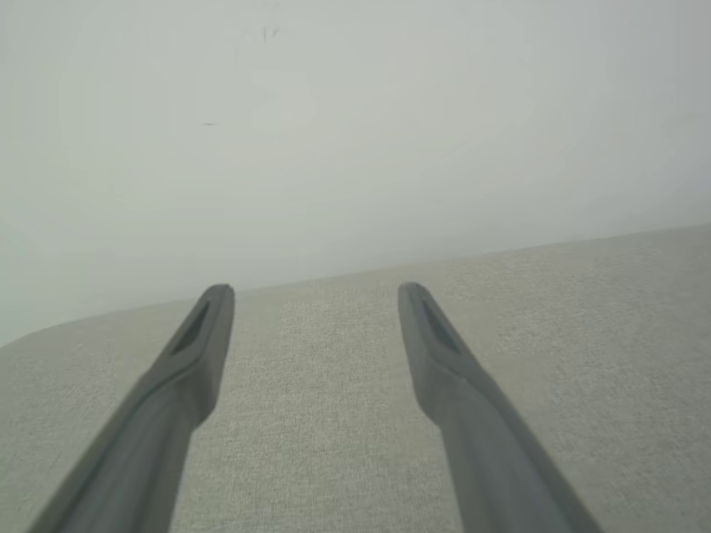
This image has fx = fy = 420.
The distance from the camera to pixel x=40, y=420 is 11.9 in.
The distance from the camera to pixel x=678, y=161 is 23.9 in.
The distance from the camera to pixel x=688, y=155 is 23.8 in.
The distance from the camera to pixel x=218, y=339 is 3.5 in.
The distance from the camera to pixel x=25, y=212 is 23.0 in.
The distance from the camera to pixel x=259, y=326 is 14.8 in.
